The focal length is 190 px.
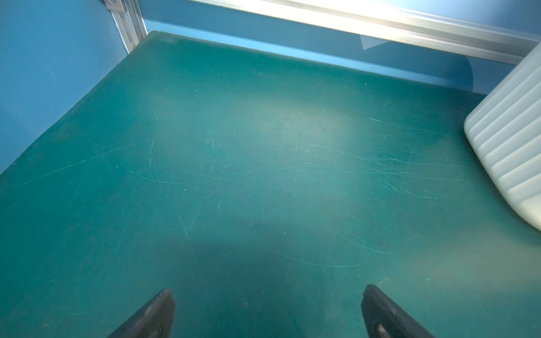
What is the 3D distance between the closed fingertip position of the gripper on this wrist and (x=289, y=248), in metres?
0.072

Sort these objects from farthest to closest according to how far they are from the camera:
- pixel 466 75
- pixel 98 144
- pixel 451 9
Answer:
pixel 466 75, pixel 451 9, pixel 98 144

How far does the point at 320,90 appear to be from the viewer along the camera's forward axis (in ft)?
0.981

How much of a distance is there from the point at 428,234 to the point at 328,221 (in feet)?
0.337

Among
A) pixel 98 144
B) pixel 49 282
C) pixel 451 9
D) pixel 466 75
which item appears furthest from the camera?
pixel 466 75

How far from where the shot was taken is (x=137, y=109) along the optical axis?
23.1cm

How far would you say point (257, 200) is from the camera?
184 millimetres

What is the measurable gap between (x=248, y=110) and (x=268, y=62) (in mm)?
130

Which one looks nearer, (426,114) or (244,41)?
(426,114)

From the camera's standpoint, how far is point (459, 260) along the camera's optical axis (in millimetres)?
176

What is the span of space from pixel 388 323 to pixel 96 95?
34.3 centimetres

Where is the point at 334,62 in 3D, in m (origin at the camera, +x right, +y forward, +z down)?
(0.125, 0.349, -0.208)

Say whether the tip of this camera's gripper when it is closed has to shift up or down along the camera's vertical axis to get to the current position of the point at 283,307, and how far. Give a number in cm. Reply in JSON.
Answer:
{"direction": "down", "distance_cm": 3.5}

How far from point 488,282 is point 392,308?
181 millimetres

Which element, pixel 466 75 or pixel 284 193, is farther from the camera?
pixel 466 75

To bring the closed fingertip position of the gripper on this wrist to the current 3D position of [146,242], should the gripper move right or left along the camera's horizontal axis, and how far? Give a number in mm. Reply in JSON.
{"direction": "left", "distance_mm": 96}

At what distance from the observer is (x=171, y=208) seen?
0.557 ft

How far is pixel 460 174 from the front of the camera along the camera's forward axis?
23.7 cm

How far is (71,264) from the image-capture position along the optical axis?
0.139 metres

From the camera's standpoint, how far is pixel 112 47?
0.975 feet

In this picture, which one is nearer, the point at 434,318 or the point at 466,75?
the point at 434,318

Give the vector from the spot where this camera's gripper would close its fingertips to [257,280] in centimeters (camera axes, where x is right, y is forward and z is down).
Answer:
(-0.7, 5.4, 2.0)

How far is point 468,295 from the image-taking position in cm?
16.1

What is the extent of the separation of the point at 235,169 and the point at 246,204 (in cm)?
4.0

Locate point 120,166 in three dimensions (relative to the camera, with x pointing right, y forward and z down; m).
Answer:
(-0.145, 0.187, -0.016)

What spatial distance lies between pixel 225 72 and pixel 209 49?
2.79 inches

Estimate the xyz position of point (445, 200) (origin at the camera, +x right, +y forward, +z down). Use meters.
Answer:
(0.200, 0.212, 0.017)
